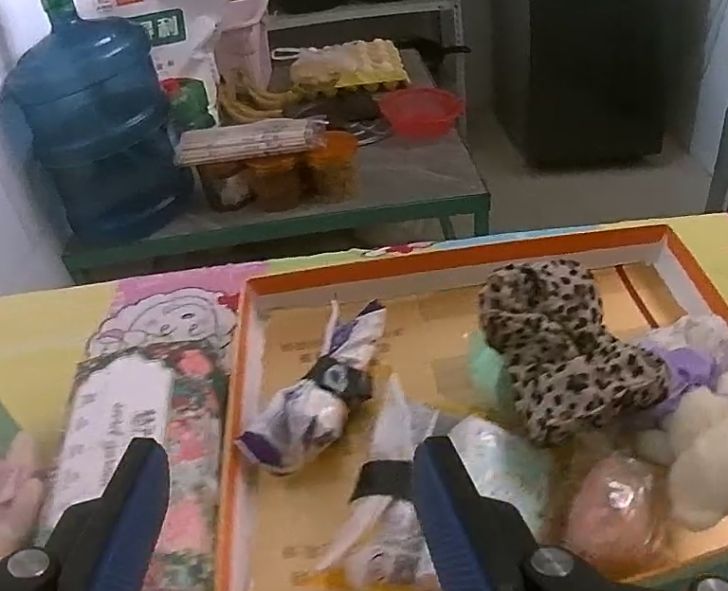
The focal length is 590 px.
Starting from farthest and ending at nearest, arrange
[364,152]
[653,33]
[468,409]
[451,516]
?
[653,33]
[364,152]
[468,409]
[451,516]

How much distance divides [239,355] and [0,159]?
0.78 m

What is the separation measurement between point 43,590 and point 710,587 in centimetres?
9.9

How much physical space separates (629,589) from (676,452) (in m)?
0.18

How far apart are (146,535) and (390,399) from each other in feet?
0.62

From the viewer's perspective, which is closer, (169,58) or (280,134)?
(280,134)

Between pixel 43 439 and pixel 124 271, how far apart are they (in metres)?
0.89

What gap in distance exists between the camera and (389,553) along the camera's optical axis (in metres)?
0.23

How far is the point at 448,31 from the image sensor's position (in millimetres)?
1856

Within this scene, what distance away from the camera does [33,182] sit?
0.93m

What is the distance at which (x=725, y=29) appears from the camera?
1576 mm

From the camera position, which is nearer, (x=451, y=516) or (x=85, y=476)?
(x=451, y=516)

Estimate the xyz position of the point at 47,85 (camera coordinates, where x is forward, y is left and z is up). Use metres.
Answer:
(0.815, 0.514, 0.352)

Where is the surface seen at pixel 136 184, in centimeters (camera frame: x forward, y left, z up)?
(98.7, 41.1, 20.4)

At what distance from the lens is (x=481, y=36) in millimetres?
2095

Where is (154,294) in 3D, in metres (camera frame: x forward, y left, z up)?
(0.424, 0.159, 0.001)

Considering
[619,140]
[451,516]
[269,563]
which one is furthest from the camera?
[619,140]

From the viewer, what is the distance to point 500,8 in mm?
1901

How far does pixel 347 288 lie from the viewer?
38.3 centimetres

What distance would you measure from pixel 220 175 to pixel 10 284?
1.374 ft

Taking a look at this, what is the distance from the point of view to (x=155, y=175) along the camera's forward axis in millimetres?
999

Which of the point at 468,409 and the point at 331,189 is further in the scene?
the point at 331,189

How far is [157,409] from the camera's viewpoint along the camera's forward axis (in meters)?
0.26
